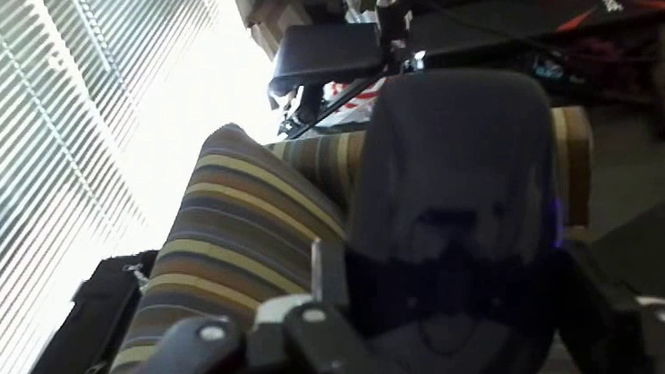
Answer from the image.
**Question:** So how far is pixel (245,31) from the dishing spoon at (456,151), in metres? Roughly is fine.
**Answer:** 2.52 m.

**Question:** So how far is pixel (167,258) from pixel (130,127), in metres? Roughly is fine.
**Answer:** 0.84 m.

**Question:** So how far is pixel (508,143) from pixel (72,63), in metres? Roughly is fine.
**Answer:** 1.54 m.

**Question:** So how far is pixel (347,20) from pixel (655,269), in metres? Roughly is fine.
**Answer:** 2.06 m.

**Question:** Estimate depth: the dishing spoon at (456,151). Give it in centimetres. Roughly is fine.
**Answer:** 15 cm.

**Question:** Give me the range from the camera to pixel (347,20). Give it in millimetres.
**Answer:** 2667 mm.

